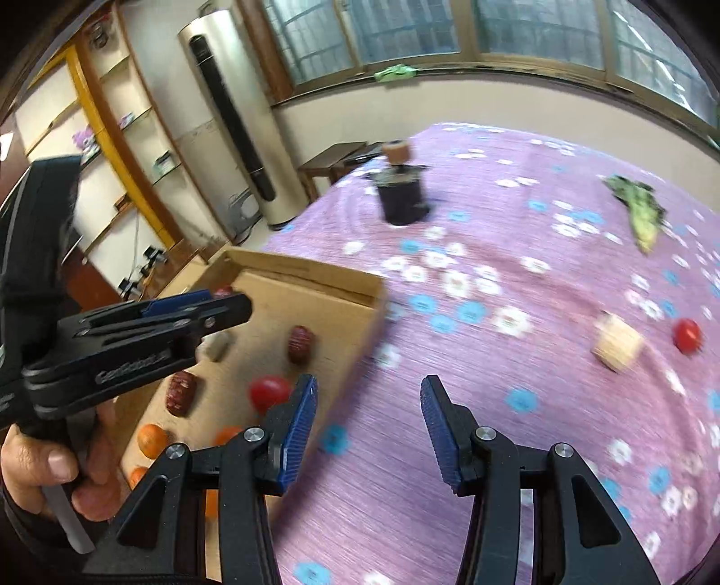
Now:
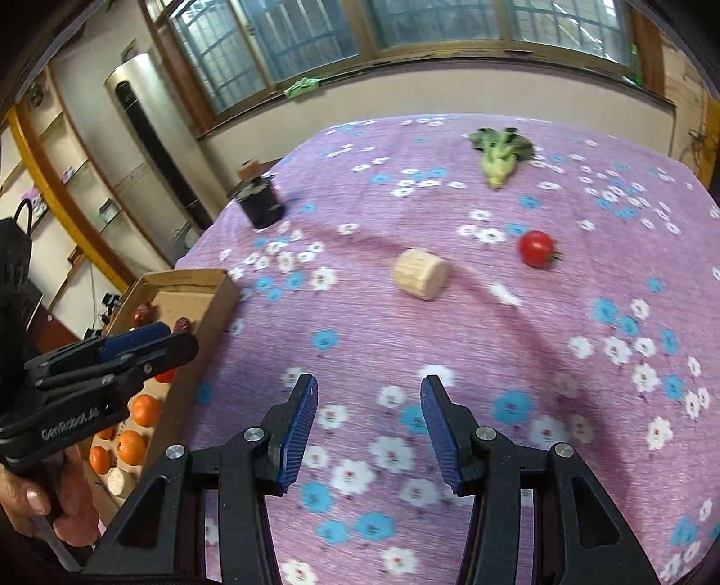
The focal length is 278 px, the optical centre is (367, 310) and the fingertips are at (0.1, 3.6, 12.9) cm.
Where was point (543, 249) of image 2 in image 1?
[695, 340]
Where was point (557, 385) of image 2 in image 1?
[685, 463]
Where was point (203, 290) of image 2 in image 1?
[325, 291]
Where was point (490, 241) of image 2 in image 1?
[652, 316]
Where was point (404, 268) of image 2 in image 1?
[613, 340]
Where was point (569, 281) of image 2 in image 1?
[699, 370]
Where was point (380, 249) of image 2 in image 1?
[569, 301]
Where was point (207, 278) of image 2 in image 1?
[347, 280]
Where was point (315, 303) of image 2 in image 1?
[504, 350]
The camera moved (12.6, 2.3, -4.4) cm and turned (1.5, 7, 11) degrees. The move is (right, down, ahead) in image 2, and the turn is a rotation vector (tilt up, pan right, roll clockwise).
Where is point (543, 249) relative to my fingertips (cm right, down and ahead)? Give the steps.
In image 1: (695, 340)
Lens distortion: too large to triangulate
Depth by eye ≈ 17.6 cm
Right of the camera ≈ 13.4 cm
Down from the camera ≈ -4.6 cm
Offset = (right, down, depth) − fingertips = (13.4, -4.6, 17.6) − (0.1, 3.6, 12.9) = (13.3, -8.2, 4.7) cm
Between the fingers? no
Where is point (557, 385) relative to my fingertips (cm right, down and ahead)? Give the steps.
In image 1: (685, 463)
Lens distortion: too large to triangulate
Depth by eye ≈ 13.5 cm
Right of the camera ≈ 11.5 cm
Down from the camera ≈ 4.6 cm
Offset = (right, down, depth) − fingertips = (11.5, 4.6, 13.5) − (0.1, 3.6, 12.9) = (11.4, 1.0, 0.6) cm
Between the fingers? no
